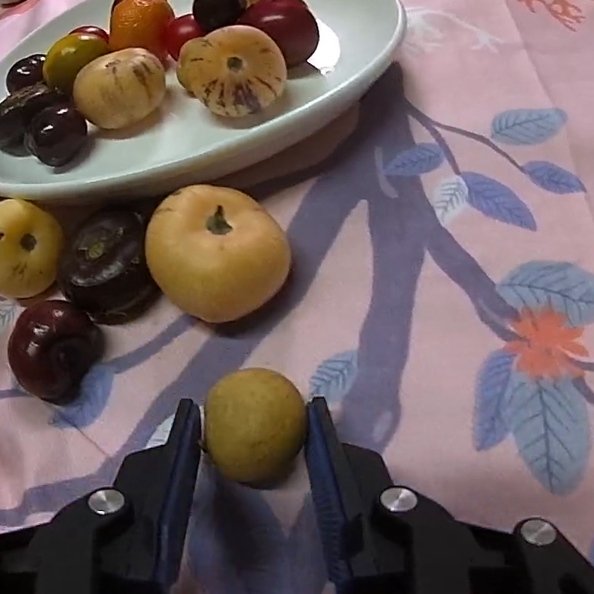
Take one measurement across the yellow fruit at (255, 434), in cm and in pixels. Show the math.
Physical size: about 2.9 cm
Opposite edges: (255, 369), (255, 483)
Size in the image = 483 - 369 = 114 px
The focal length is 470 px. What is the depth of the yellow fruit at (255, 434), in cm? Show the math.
Depth = focal length * physical size / size in the image = 470 * 2.9 / 114 = 12.0 cm
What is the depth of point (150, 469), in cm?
8.9
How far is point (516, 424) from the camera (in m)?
0.112
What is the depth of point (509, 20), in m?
0.228
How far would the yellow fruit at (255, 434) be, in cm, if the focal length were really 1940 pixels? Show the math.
Depth = focal length * physical size / size in the image = 1940 * 2.9 / 114 = 49.4 cm
